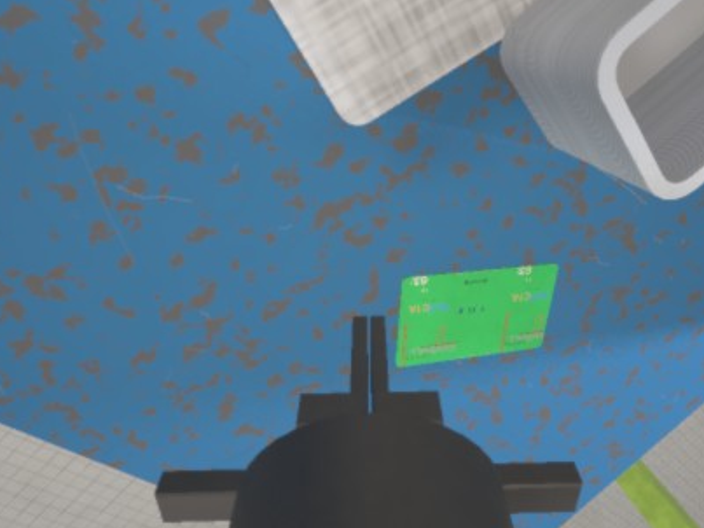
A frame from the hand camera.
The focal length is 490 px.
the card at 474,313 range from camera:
25.8cm
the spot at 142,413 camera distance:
24.5cm
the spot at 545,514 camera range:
36.2cm
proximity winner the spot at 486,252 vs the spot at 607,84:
The spot at 607,84
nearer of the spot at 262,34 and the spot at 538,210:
The spot at 262,34
